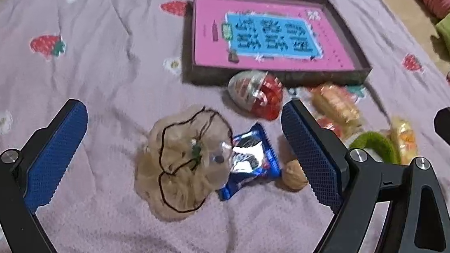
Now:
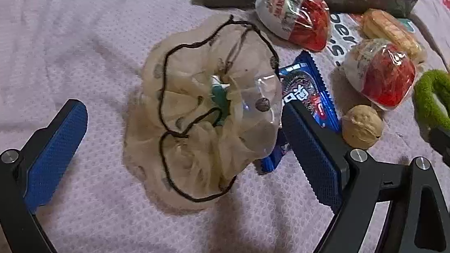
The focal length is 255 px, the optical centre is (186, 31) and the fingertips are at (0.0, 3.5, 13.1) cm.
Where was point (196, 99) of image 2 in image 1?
[181, 154]
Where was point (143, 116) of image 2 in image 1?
[149, 162]
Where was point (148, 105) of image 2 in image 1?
[152, 155]
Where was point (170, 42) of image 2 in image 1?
[167, 120]
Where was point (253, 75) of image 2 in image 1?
[217, 140]
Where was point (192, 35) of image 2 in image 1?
[180, 117]
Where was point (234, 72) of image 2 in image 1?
[205, 138]
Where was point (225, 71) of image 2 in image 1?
[199, 138]
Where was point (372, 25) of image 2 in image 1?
[321, 98]
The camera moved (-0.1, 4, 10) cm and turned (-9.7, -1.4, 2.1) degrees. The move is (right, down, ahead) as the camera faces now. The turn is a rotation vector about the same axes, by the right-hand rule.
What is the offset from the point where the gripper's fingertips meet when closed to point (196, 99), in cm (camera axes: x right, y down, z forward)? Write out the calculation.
In image 1: (181, 154)
Lens distortion: too large to triangulate
Estimated depth: about 14.7 cm
Right of the camera = (x - centre x) * depth / focal length = (196 - 186) * 14.7 / 255 = 0.6 cm
Down from the camera = (y - centre y) * depth / focal length = (99 - 31) * 14.7 / 255 = 3.9 cm
Offset = (right, down, depth) - fingertips = (0.6, 3.9, 14.7) - (0.0, 3.5, 13.1) = (0.6, 0.4, 1.6) cm
Is that point where the fingertips would close? maybe
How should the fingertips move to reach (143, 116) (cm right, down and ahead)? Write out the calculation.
In image 1: (149, 162)
Lens distortion: too large to triangulate
Estimated depth: about 15.1 cm
Right of the camera: about -2.7 cm
Down from the camera: about 5.3 cm
Offset = (right, down, depth) - fingertips = (-2.7, 5.3, 15.1) - (0.0, 3.5, 13.1) = (-2.7, 1.8, 2.0) cm
Is that point where the fingertips would close? no
